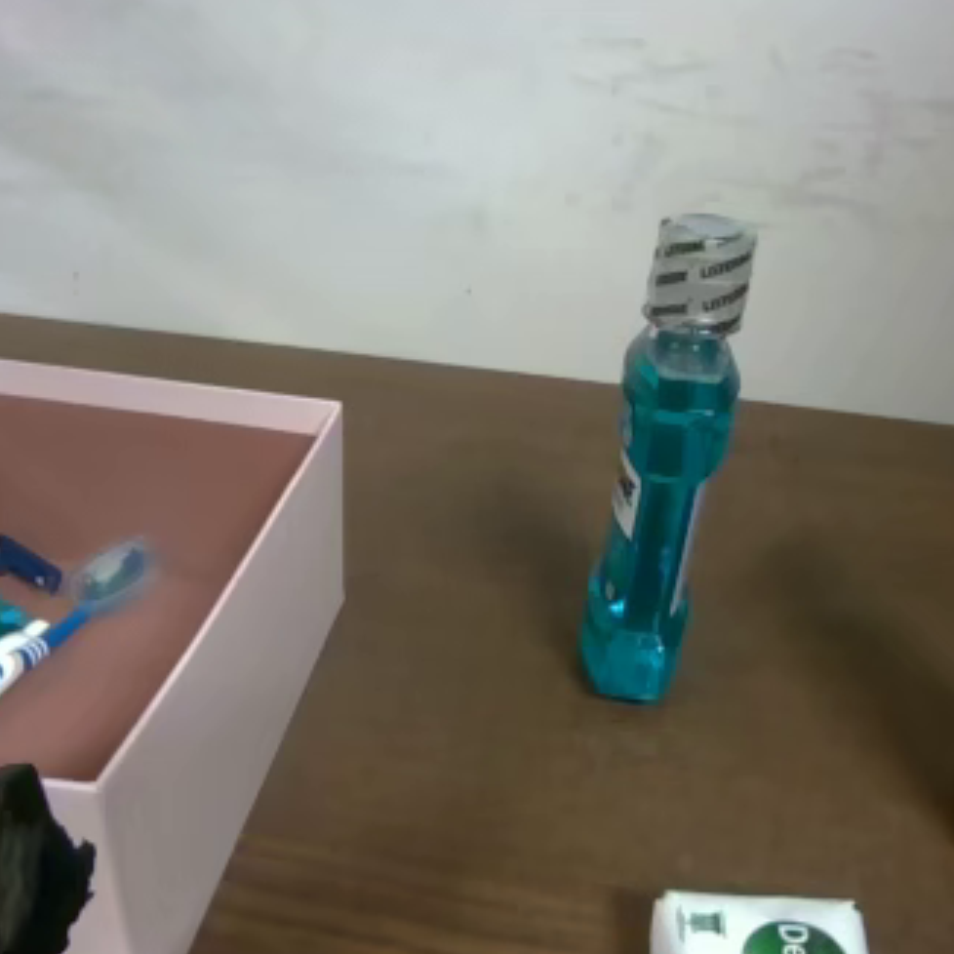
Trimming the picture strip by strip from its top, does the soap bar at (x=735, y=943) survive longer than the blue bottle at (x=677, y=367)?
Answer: Yes
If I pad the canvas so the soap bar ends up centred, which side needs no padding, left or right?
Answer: Left
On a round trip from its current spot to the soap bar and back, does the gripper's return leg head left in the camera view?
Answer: Yes
